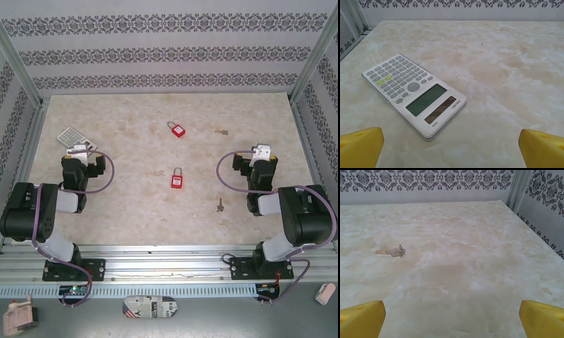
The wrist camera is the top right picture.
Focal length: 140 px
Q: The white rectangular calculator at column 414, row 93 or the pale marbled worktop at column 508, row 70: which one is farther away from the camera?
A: pale marbled worktop
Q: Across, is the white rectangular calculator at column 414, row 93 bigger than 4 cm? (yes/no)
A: yes
